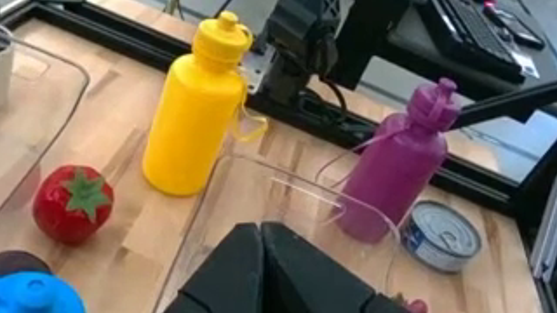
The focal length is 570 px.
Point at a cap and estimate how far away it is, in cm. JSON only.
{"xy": [223, 40], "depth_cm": 50.1}
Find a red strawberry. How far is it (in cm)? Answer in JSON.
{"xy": [72, 207], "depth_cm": 46.3}
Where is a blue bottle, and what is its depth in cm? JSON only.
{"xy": [21, 306], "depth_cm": 22.0}
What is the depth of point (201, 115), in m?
0.530
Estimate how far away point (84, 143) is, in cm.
61.5
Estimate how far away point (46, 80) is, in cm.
56.3
